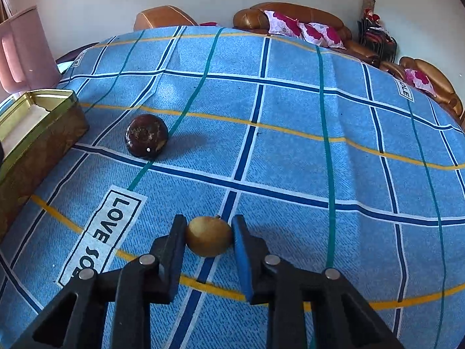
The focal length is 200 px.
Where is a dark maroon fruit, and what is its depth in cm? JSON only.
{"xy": [146, 136], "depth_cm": 16.8}
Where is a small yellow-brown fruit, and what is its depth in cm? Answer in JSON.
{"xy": [209, 236], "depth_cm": 10.3}
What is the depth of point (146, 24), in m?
1.02
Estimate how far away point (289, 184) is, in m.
0.15
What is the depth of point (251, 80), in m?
0.24
